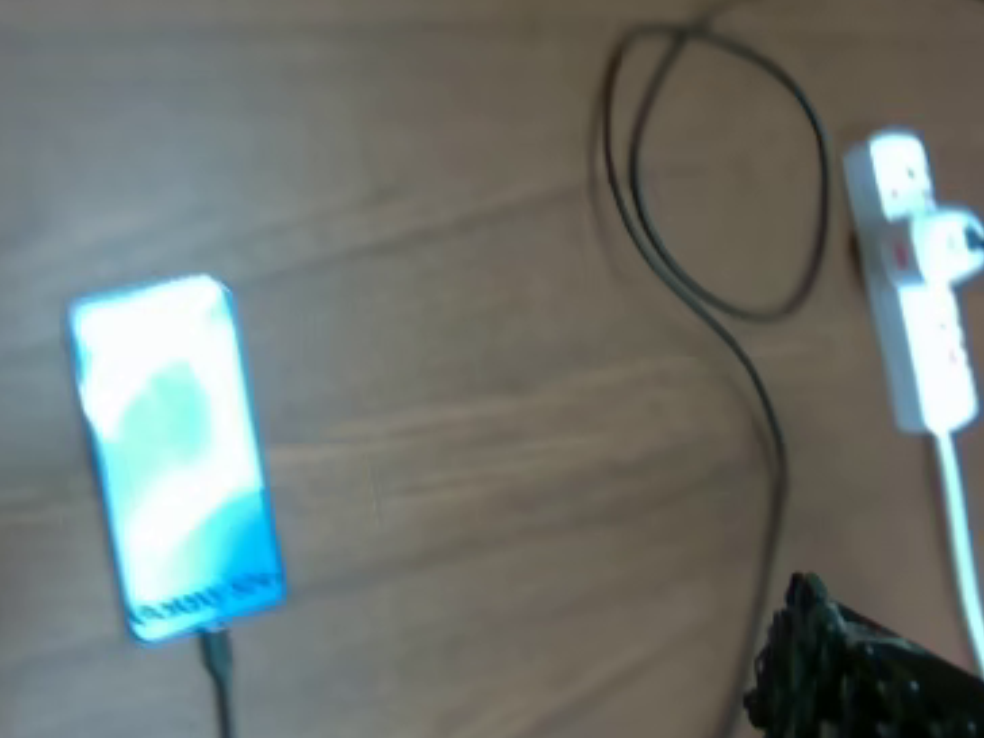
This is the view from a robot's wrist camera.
distance from fingertips to the phone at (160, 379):
32.7 cm.
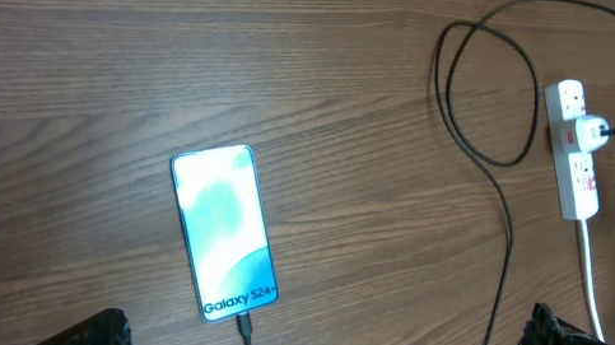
distance from fingertips to the phone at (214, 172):
31.7 cm.
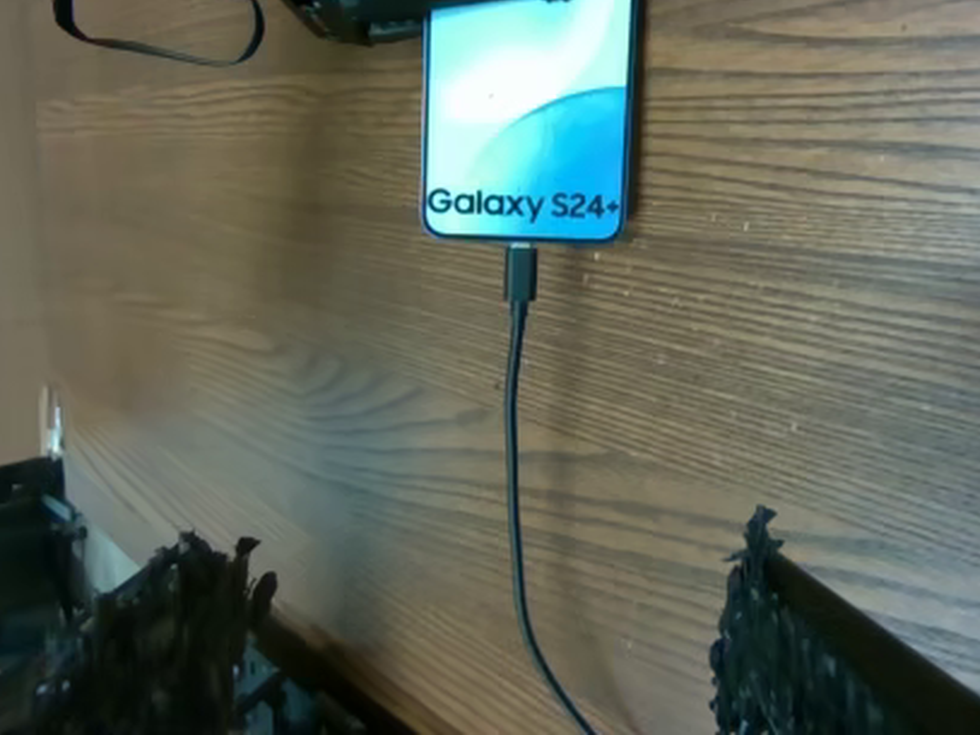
distance from fingertips to the phone:
24.3 cm.
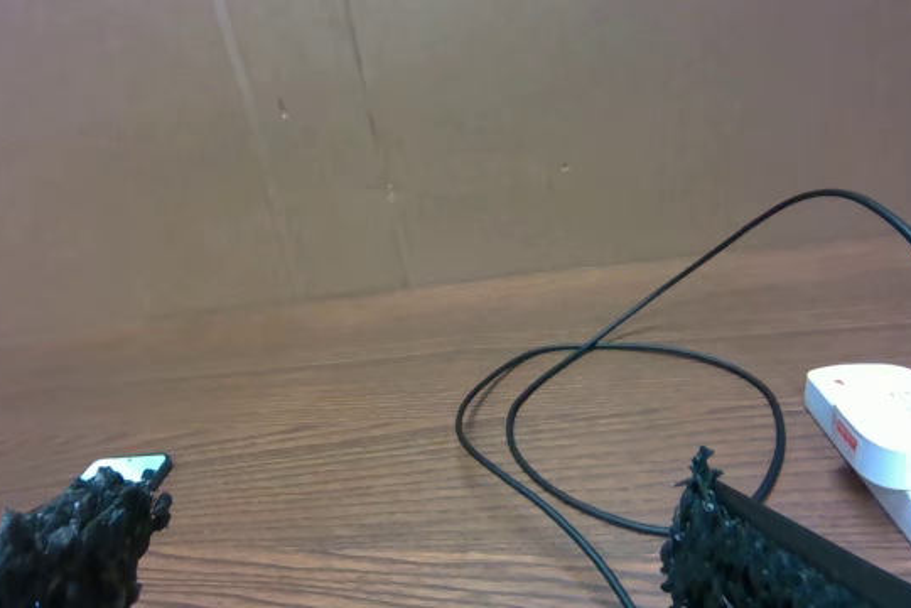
distance from fingertips to the white adapter:
28.5 cm.
